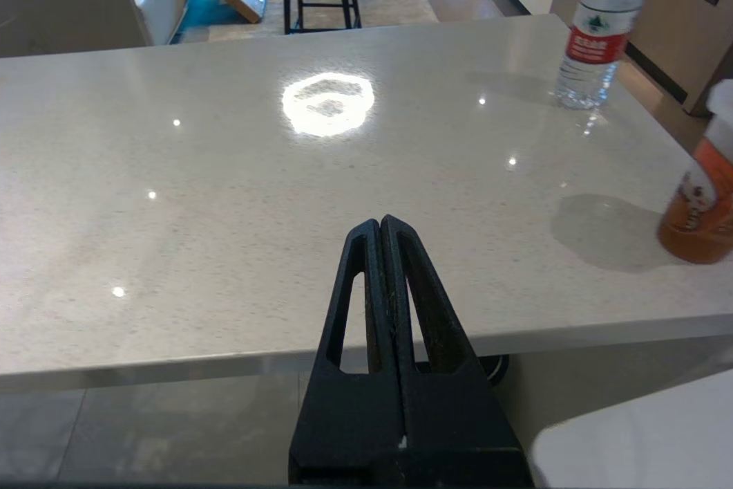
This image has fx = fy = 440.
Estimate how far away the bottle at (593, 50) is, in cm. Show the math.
Real span ≈ 6.2 cm
Endpoints: (567, 42), (620, 59)
Apparent span = √((620 - 567)² + (59 - 42)²) = 56 px
Depth = focal length × real span / apparent span = 440 × 6.2 / 56 = 48.7 cm
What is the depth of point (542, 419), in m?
0.823
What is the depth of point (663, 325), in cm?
35.9
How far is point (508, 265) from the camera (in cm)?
39.4
